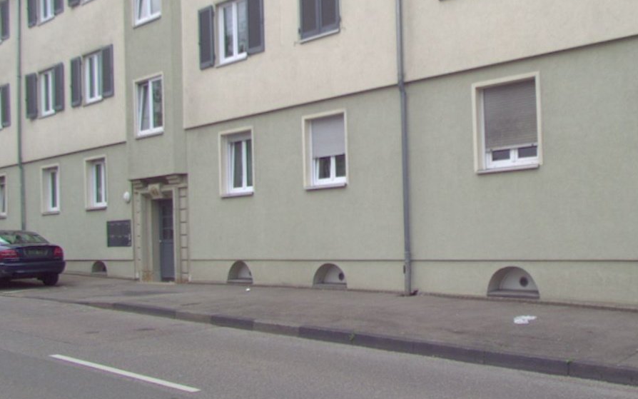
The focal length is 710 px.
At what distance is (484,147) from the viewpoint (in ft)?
38.9

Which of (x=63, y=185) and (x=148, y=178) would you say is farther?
(x=63, y=185)

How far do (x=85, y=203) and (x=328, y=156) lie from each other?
978 centimetres

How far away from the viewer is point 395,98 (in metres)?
13.0

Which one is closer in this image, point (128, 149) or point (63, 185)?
point (128, 149)

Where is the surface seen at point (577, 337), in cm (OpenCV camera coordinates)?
(317, 165, 846)

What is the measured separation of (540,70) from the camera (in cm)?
1094

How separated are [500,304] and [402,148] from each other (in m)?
3.23

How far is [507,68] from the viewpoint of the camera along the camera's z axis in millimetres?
11387

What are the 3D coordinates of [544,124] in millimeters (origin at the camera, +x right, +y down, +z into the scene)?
(3531, -1136, 10891)

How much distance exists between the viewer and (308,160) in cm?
1478

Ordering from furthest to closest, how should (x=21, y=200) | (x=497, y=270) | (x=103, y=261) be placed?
(x=21, y=200) → (x=103, y=261) → (x=497, y=270)

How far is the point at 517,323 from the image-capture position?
383 inches

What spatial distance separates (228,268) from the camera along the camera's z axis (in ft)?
54.3

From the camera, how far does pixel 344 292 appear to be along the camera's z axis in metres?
14.0

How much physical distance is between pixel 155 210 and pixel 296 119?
6.04m

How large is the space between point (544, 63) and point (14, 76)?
63.9ft

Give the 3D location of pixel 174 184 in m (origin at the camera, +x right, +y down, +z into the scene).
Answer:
(-3.50, -0.36, 17.81)

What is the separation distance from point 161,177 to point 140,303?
4259mm

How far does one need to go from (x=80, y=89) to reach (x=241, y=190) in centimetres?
732

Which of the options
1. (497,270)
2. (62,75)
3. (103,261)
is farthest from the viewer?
(62,75)

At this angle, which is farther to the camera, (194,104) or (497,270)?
(194,104)

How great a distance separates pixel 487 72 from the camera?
38.2 feet
